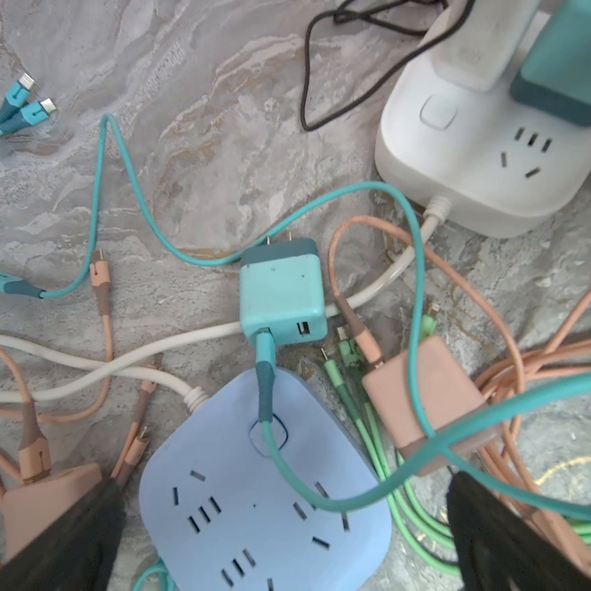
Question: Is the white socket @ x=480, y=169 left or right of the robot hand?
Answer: Right.

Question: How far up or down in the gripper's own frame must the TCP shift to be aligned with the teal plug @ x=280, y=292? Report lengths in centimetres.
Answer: Up by 2.1 cm.

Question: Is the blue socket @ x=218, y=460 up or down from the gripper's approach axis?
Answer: Down.

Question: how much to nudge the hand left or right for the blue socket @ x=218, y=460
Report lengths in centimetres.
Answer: Left by 2.9 cm.

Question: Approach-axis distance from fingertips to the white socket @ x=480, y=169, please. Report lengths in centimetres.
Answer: Approximately 10.3 cm.

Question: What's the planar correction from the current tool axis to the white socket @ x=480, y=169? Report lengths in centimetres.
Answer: Right by 9.4 cm, up by 7.0 cm.

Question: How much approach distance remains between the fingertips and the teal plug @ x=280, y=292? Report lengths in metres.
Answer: Approximately 0.080 m.

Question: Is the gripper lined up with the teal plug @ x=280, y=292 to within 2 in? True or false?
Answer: True.

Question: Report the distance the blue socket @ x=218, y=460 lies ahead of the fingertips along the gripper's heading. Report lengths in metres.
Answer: Approximately 0.045 m.

